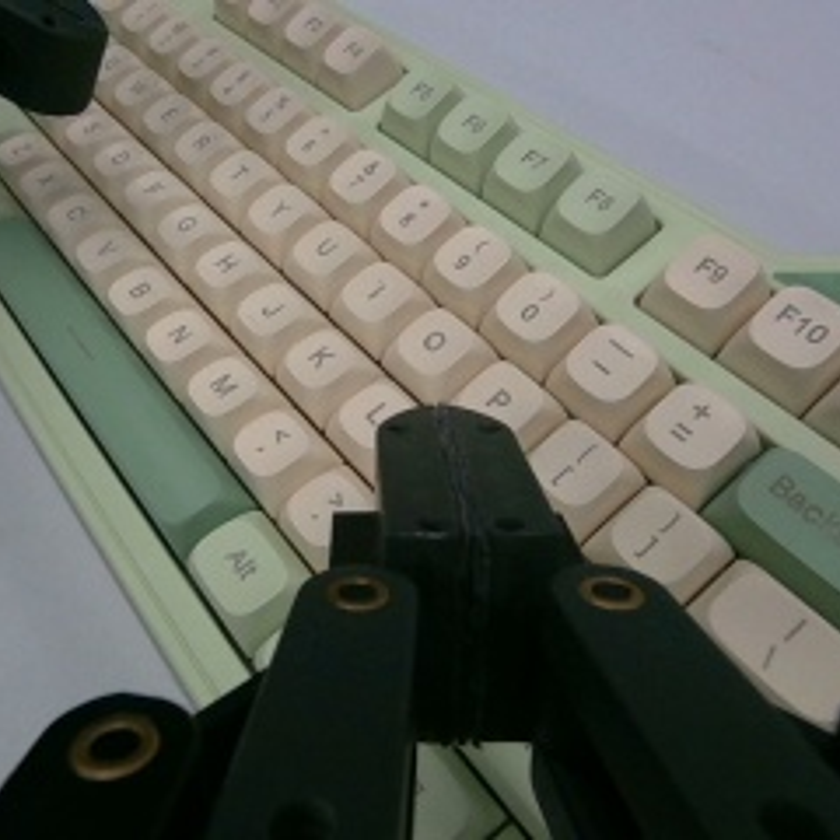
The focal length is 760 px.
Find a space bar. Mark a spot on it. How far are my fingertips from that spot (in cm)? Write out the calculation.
Where the fingertips would meet: pixel (429, 464), depth ≈ 11.2 cm
Space bar: pixel (187, 491), depth ≈ 14.8 cm
Ahead = object depth − fingertip depth = 14.8 − 11.2 = 3.6 cm
Right of the fingertips ≈ -4.4 cm
Down from the fingertips ≈ 0.8 cm
Total distance = √(ahead² + right² + down²) = √(3.6² + (-4.4)² + 0.8²) = 5.7 cm
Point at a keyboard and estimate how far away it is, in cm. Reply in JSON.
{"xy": [281, 253], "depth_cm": 17.9}
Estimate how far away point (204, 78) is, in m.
0.21
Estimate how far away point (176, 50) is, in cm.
22.4
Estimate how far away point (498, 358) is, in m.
0.15
